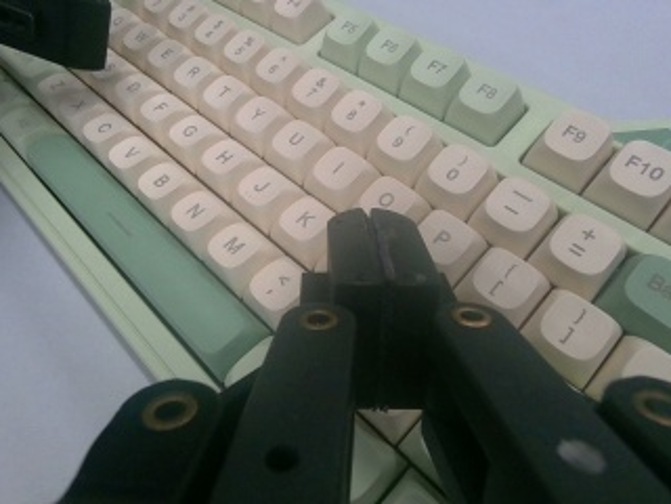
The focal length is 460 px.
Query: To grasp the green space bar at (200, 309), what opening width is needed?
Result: 0.017 m
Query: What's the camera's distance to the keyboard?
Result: 0.150 m
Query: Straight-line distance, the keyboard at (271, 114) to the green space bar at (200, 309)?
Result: 0.069 m
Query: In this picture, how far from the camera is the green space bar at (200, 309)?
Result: 0.121 m
